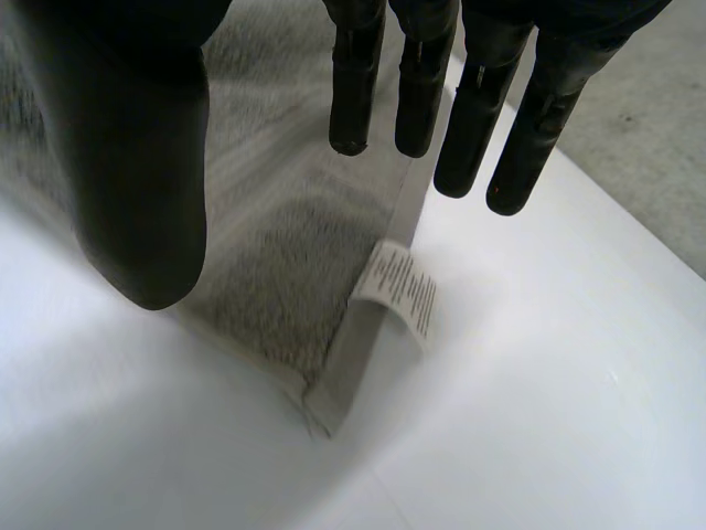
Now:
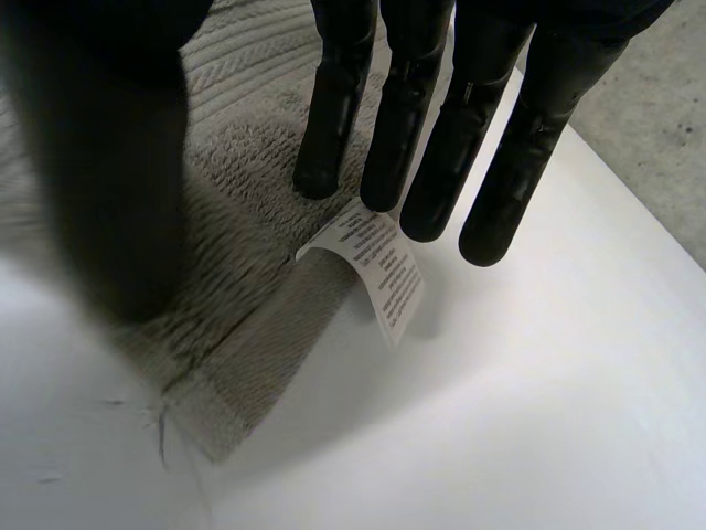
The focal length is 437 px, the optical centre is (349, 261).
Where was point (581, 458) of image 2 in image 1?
[572, 410]
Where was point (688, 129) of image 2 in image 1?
[628, 118]
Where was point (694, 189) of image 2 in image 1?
[639, 169]
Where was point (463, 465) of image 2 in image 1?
[497, 427]
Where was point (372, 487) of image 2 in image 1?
[446, 448]
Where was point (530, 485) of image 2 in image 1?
[540, 433]
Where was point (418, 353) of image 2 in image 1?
[454, 358]
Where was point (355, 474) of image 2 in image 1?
[435, 442]
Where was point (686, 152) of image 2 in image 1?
[629, 138]
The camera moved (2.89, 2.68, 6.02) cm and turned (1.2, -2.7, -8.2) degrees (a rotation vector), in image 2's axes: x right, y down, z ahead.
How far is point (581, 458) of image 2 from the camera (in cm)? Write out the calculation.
Same point in image 1: (572, 410)
Lens distortion: small
Corrected for the turn = (572, 410) rotated by (-1.2, 2.7, 8.2) degrees = (575, 457)
Parallax in x = 575 - 581 = -6 px, too small to triangulate
Estimated depth ~ 14.9 cm
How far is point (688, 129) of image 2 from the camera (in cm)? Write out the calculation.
Same point in image 1: (628, 118)
Lens distortion: small
Corrected for the turn = (628, 118) rotated by (-1.2, 2.7, 8.2) degrees = (674, 167)
Parallax in y = 167 - 129 = 38 px
Pixels from centre = 167 - 261 = -94 px
Depth = (focal length * move down - pixels from centre * move ahead) / parallax = (437 * 2.68 - (-94) * 6.02) / 38 = (1171.16 - (-565.88)) / 38 = 1737.04 / 38 = 45.7 cm
